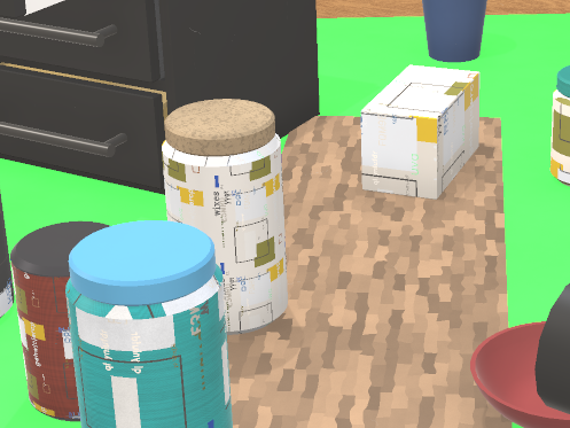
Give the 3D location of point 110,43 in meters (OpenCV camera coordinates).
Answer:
(-0.145, -0.143, 1.175)

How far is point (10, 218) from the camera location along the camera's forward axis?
1.19 meters

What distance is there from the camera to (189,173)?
36.99 inches

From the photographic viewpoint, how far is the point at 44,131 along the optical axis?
47.74 inches

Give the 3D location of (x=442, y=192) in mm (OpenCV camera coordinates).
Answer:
(135, -19, 1199)

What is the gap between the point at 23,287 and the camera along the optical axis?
0.87 metres

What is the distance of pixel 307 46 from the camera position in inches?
52.96

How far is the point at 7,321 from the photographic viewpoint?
102.6 centimetres

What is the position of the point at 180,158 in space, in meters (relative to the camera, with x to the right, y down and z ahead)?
(-0.070, -0.037, 0.942)

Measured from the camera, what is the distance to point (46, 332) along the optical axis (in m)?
0.87

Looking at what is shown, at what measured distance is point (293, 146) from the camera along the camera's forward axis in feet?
4.31

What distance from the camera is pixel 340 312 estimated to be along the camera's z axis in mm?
1014
